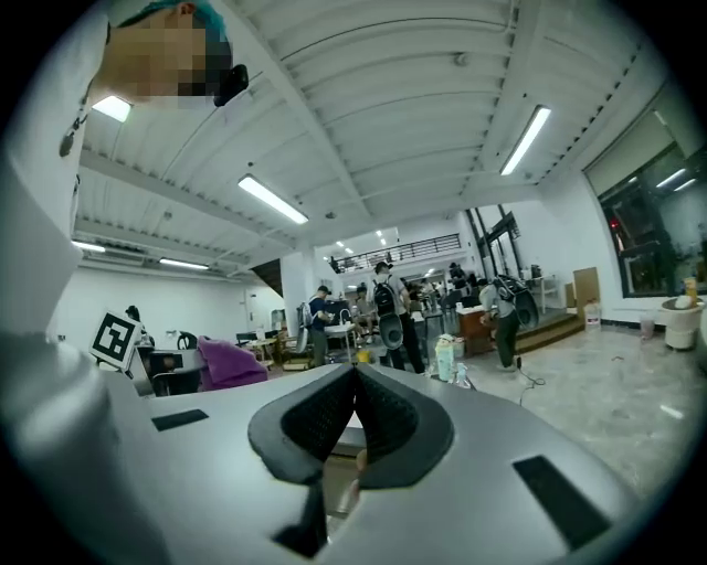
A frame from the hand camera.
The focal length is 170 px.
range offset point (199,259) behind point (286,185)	105 cm
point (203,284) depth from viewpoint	368 cm
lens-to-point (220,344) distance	19 cm
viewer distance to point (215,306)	386 cm
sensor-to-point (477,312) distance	227 cm
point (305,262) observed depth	358 cm
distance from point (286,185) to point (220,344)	238 cm
